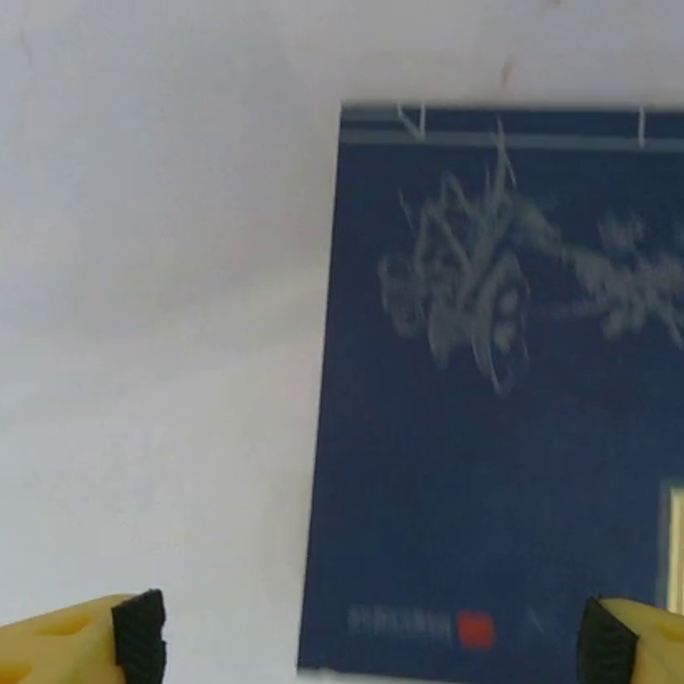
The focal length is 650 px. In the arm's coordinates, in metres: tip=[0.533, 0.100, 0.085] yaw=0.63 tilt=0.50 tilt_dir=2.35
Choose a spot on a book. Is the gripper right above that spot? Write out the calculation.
Book: at (602, 314)
Where the gripper would land: (389, 551)
Offset right in the image ≈ 0.048 m
Offset up in the image ≈ 0.054 m
Image right, in the arm's axes = (cos(yaw), sin(yaw)) = (cos(0.63), sin(0.63)) = (0.808, 0.589)
Image up, in the arm's axes = (-sin(yaw), cos(yaw)) = (-0.589, 0.808)
Move = offset right * image right + offset up * image up = 0.048 * (0.808, 0.589) + 0.054 * (-0.589, 0.808) = (0.007, 0.072) m
New position = tip + move = (0.533, 0.100) + (0.007, 0.072) = (0.540, 0.172) m
Distance to move = sqrt(0.007^2 + 0.072^2) = 0.072 m
Lined up (within 0.02 m)? 0.072 >= 0.02, so no
